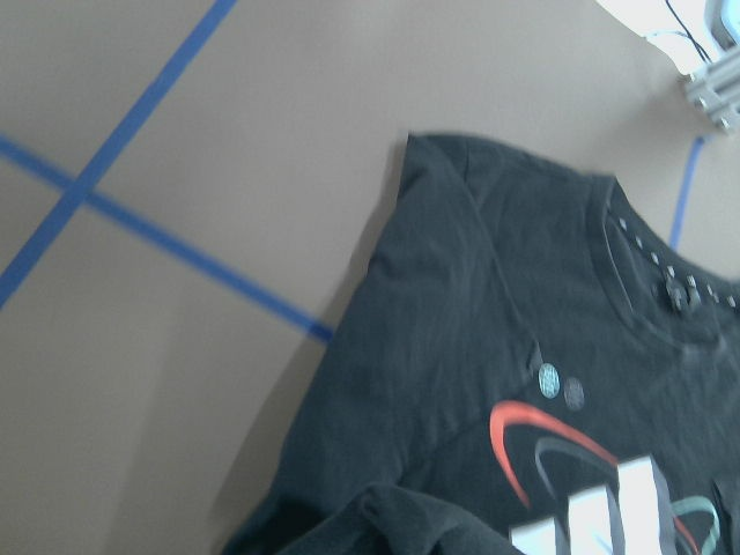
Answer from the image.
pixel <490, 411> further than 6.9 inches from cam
yes
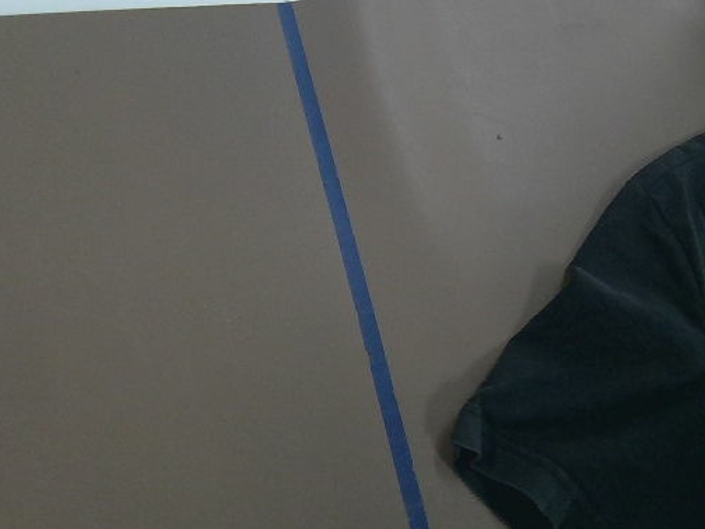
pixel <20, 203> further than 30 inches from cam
no
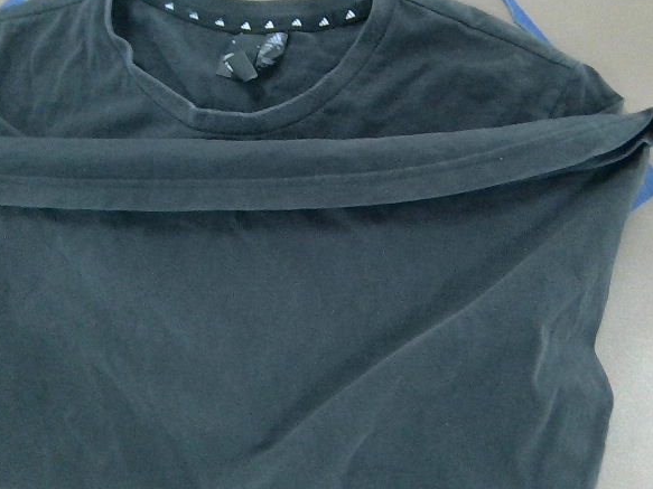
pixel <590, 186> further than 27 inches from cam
no
